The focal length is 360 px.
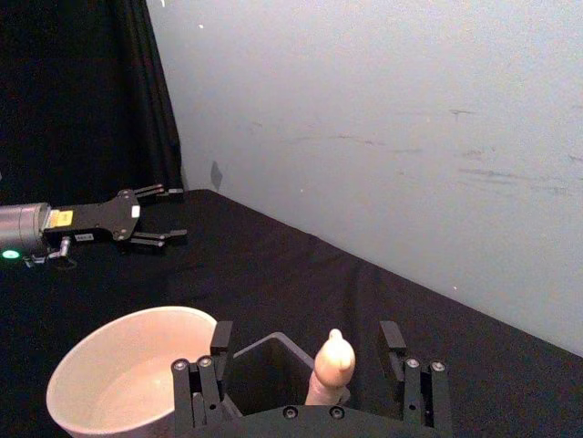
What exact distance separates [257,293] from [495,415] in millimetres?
292

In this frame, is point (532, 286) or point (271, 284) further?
point (271, 284)

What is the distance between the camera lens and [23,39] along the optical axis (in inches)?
31.27

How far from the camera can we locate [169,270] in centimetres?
55.8

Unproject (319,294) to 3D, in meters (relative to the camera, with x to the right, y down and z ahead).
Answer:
(0.038, 0.097, 0.467)

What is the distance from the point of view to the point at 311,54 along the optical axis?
0.512 meters

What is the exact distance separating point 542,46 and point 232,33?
515 millimetres

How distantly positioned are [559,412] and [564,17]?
12.40 inches

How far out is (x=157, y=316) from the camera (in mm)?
340

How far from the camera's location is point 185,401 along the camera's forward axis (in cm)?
11.8

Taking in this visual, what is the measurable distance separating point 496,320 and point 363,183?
0.235 meters

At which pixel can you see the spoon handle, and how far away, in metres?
(332, 365), 0.155 metres

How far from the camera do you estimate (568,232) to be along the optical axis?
322mm

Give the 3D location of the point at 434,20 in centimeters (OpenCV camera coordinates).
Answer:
(14.7, -20.3, 36.2)

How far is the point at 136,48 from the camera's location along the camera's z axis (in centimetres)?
92.0

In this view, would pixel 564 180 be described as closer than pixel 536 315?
Yes

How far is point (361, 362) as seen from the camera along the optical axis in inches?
14.07

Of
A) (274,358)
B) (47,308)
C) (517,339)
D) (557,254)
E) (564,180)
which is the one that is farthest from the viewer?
(47,308)
